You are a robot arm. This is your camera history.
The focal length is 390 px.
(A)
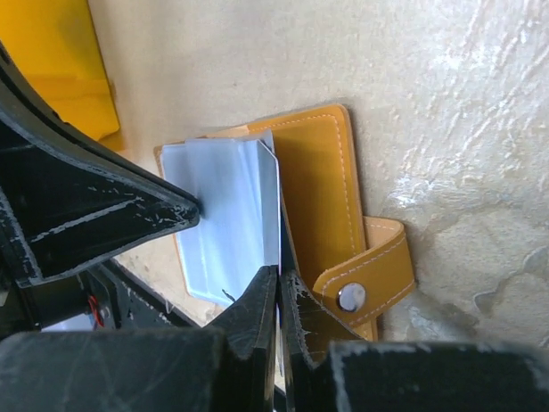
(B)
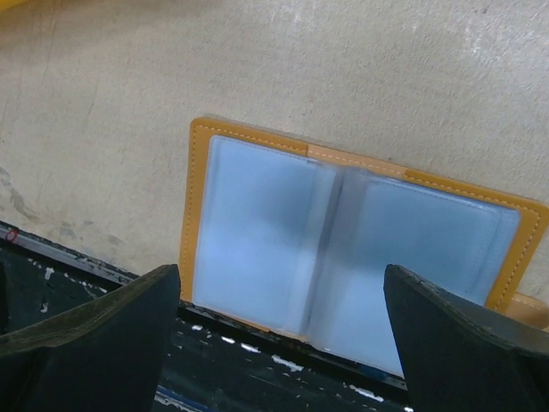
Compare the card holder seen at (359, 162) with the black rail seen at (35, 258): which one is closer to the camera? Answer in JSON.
{"result": "card holder"}

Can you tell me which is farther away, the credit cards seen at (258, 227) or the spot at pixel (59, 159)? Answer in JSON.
{"result": "spot at pixel (59, 159)"}

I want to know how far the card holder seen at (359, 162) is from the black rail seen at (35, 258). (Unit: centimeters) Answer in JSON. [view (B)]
{"result_cm": 22}

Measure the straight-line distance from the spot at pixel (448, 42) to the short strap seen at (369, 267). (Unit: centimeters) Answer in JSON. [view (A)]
{"result_cm": 7}

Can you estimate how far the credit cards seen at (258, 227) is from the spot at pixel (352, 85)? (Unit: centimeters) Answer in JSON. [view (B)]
{"result_cm": 8}

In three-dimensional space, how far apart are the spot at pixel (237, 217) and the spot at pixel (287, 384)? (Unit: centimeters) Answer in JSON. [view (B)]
{"result_cm": 10}

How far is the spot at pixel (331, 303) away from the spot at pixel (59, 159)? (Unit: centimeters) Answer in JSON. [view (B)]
{"result_cm": 17}

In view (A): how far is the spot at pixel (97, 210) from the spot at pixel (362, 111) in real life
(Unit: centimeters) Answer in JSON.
{"result_cm": 13}

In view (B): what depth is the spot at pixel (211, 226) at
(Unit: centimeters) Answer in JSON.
{"result_cm": 20}

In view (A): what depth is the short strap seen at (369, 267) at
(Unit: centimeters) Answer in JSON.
{"result_cm": 12}

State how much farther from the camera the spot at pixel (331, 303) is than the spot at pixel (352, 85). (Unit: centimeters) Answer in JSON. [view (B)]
{"result_cm": 3}

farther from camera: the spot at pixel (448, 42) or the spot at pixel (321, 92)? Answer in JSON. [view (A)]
{"result": "spot at pixel (321, 92)"}

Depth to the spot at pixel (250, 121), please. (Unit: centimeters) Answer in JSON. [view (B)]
{"result_cm": 18}

